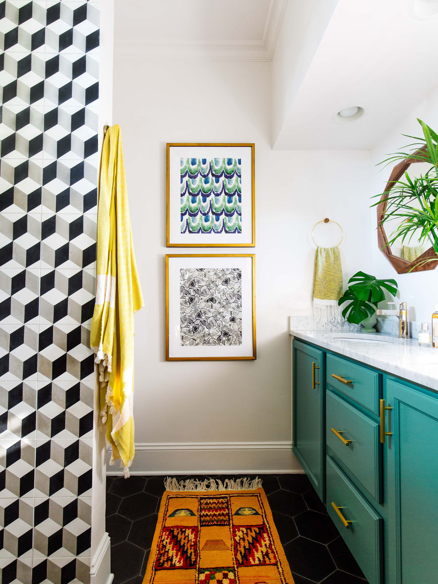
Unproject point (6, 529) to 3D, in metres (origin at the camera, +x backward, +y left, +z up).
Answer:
(-1.29, 0.79, -0.88)

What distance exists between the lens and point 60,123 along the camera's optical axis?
1.35m

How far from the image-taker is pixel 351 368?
54.6 inches

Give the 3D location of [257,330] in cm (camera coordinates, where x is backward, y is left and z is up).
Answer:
(-240, -26, -27)

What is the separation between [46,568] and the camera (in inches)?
51.0

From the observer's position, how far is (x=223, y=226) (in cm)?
237

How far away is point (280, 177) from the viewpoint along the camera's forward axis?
242 cm

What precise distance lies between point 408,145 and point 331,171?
71 centimetres

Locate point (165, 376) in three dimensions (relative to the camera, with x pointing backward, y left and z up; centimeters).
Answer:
(-236, 37, -58)

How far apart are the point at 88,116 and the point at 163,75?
1.34 meters

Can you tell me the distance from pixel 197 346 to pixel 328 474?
109 centimetres

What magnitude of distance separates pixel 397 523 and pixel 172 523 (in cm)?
117

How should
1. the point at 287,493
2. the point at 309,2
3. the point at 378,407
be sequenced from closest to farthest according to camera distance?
the point at 378,407
the point at 309,2
the point at 287,493

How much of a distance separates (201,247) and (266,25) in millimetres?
1465

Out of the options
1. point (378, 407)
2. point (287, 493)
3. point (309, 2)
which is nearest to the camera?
point (378, 407)

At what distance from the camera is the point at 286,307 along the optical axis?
241cm

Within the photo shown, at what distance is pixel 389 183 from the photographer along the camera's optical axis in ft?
7.25

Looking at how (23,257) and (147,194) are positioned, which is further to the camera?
(147,194)

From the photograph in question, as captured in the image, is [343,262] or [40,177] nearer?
[40,177]

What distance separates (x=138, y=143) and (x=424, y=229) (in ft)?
6.22

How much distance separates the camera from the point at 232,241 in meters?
2.37

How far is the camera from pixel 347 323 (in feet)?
7.82

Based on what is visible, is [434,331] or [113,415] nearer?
[113,415]
